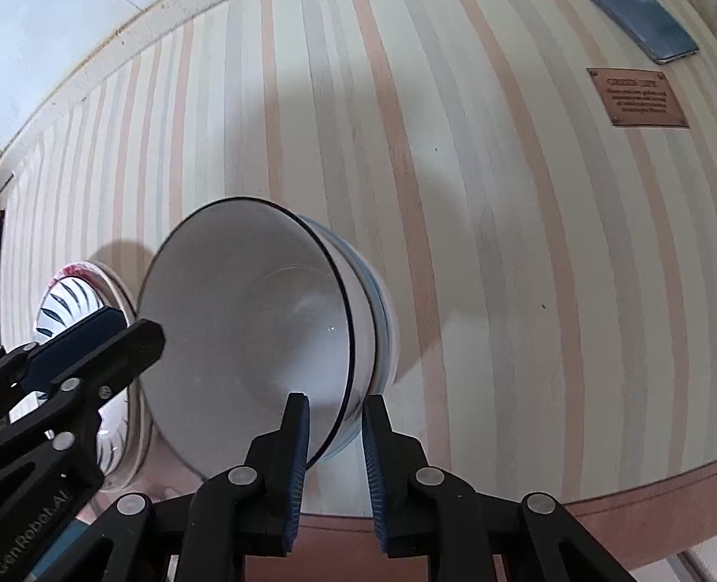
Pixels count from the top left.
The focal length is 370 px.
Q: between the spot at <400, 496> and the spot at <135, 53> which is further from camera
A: the spot at <135, 53>
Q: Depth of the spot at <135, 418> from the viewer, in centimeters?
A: approximately 21.0 centimeters
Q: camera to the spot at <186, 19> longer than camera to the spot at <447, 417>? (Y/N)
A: Y
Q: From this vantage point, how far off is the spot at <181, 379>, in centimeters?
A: approximately 15.5 centimeters
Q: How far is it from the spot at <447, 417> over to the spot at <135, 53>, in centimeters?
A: approximately 48.0 centimeters
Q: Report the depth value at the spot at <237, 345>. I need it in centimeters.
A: approximately 16.9 centimeters
